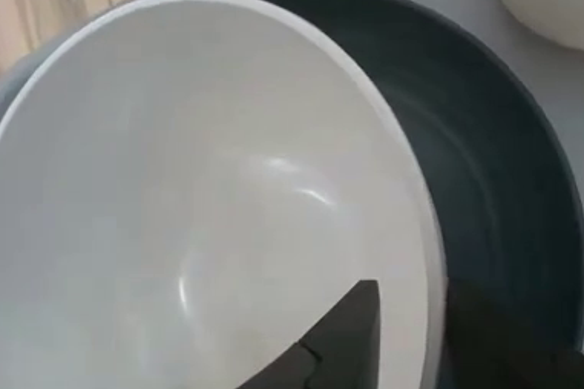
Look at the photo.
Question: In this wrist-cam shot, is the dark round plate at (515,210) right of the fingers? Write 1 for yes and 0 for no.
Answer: 1

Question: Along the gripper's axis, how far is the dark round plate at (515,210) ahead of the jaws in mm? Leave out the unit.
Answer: 58

